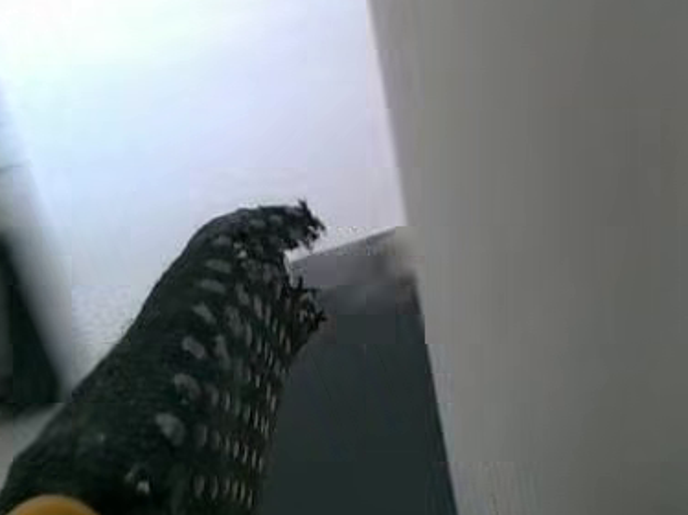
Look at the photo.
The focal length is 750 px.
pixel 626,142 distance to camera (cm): 4.0
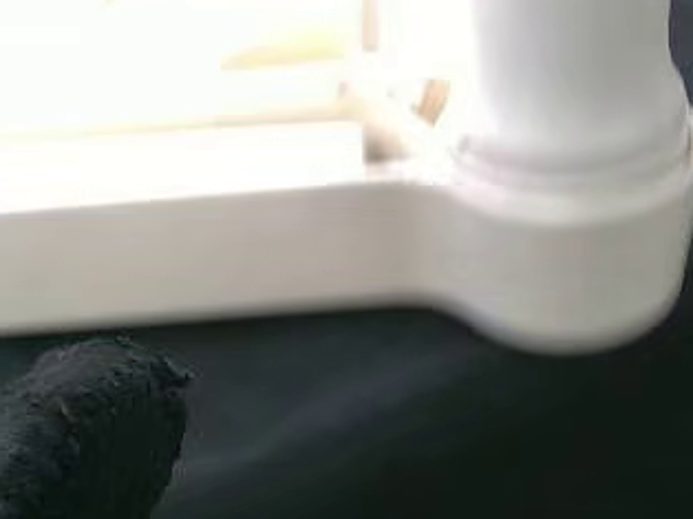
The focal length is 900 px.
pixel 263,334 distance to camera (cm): 20.8
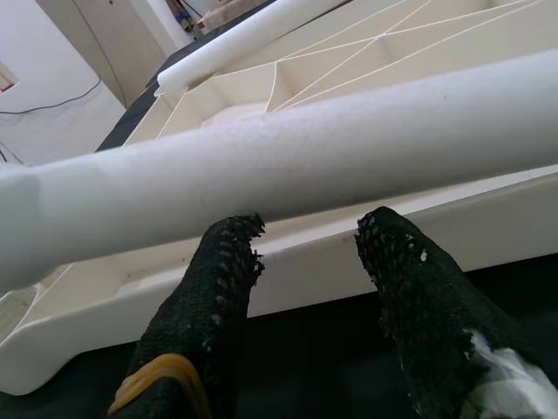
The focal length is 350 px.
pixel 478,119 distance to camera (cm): 8.4
